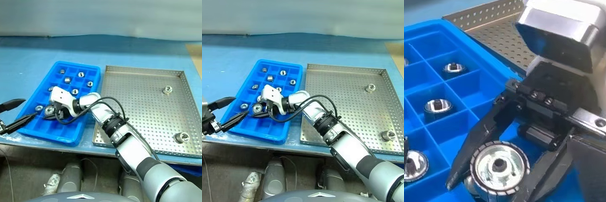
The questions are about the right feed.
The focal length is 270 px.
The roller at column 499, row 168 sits 0.16 m from the camera.
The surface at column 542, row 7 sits 0.14 m from the camera.
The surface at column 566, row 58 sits 0.16 m from the camera.
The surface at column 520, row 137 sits 0.20 m from the camera.
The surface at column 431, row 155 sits 0.25 m from the camera.
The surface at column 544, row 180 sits 0.16 m from the camera.
